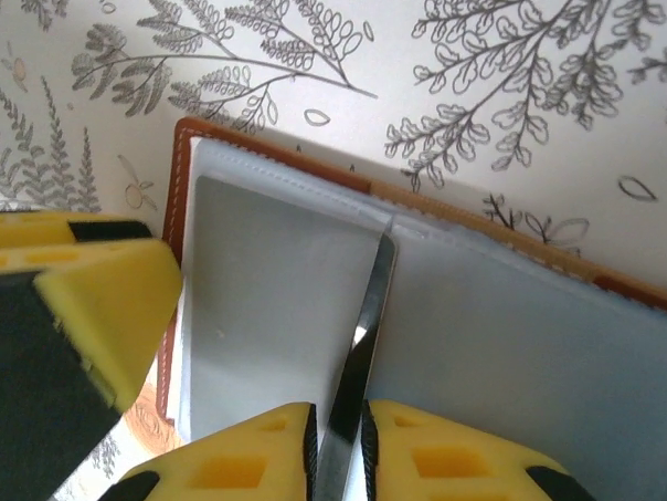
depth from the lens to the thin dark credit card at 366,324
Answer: 10 cm
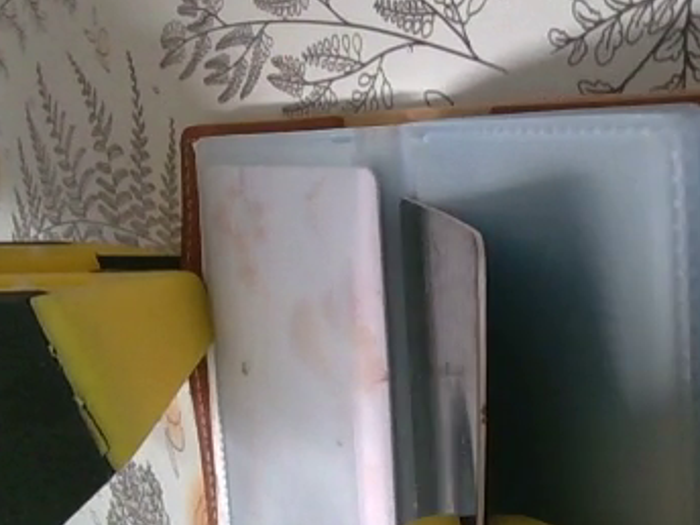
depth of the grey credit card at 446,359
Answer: 10 cm
